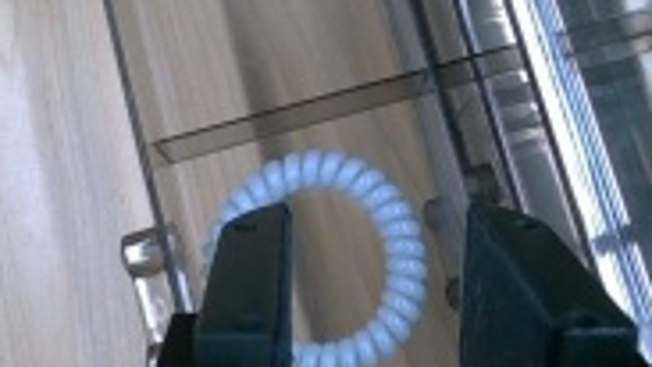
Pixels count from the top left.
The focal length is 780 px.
**Question:** Determine whether pixel x=568, y=276 or pixel x=432, y=333 is closer to the camera.
**Answer:** Pixel x=568, y=276

**Question:** What distance separates pixel x=172, y=94 from the camera, in cm?
**Answer:** 26.3 cm

**Question:** Estimate the true distance between pixel x=315, y=244 and pixel x=432, y=333. [cm]
**Answer:** 4.8 cm

**Question:** Camera-to-pixel x=436, y=204 range, in cm?
**Answer:** 25.6 cm

